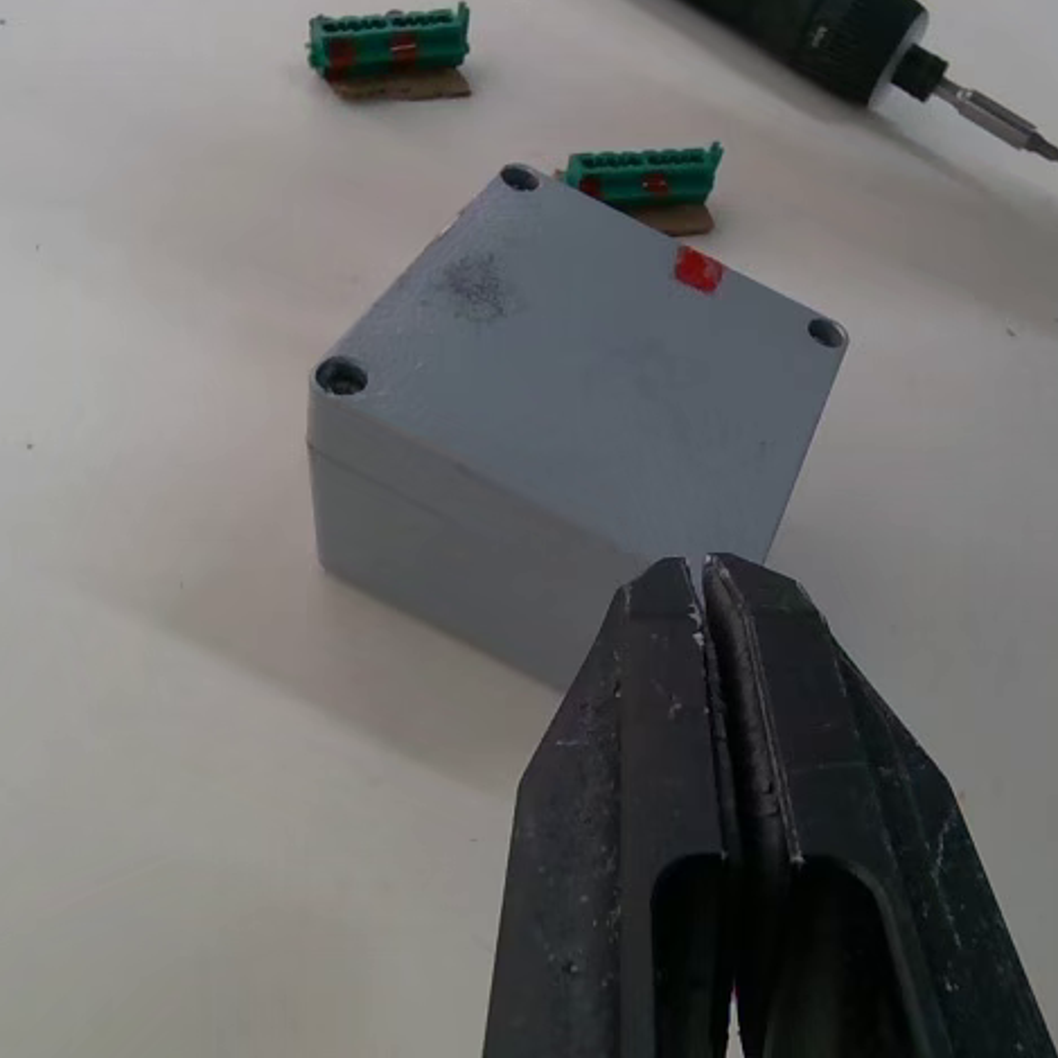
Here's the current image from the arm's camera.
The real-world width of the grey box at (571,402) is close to 7.6 cm.
